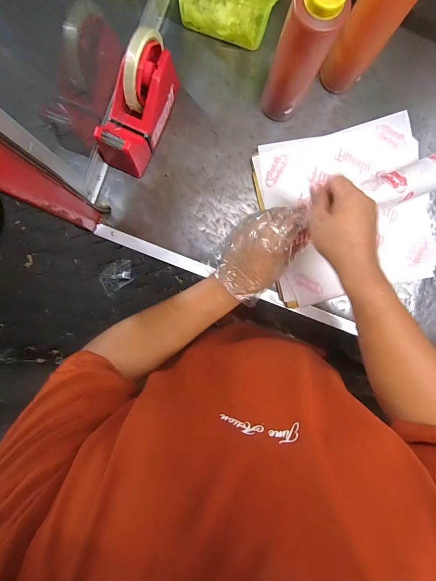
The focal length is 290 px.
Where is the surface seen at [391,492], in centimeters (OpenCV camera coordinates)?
(12.2, 14.3, 20.8)

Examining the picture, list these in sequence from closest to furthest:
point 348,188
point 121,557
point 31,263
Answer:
1. point 121,557
2. point 348,188
3. point 31,263

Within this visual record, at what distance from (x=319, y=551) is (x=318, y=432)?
101mm

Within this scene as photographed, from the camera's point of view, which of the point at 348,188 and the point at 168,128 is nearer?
the point at 348,188

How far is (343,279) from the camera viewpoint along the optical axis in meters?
0.35

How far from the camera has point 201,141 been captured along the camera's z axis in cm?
46.8

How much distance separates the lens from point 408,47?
48.0 cm

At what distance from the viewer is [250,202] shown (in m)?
0.48

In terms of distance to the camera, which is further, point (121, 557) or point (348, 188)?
point (348, 188)

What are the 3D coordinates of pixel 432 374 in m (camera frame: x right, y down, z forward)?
(0.246, 0.096, 0.336)

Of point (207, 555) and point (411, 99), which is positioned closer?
point (207, 555)

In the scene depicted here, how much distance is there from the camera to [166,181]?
469 mm

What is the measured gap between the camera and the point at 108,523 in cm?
18.2

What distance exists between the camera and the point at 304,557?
17.0cm

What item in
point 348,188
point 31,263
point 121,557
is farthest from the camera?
point 31,263

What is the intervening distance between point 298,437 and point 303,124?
459 mm

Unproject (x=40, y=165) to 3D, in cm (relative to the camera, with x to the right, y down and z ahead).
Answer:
(-17.9, -12.6, 29.6)

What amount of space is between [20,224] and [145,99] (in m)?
1.45

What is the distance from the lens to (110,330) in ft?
1.35

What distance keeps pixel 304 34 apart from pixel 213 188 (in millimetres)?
217

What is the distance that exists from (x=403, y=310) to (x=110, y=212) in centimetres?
43.1

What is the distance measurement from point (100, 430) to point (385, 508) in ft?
0.75

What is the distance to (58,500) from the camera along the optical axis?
0.658ft
